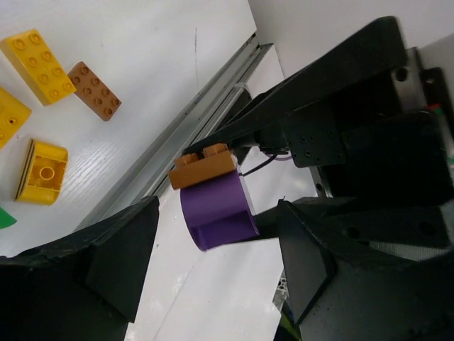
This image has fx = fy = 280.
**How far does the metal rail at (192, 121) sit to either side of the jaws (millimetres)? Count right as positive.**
-56

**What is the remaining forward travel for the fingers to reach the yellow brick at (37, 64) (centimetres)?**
16.0

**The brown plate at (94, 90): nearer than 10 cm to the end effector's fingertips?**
No.

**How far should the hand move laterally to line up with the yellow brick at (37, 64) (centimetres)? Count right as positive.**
-17.4

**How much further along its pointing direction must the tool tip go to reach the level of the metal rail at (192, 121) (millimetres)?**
293

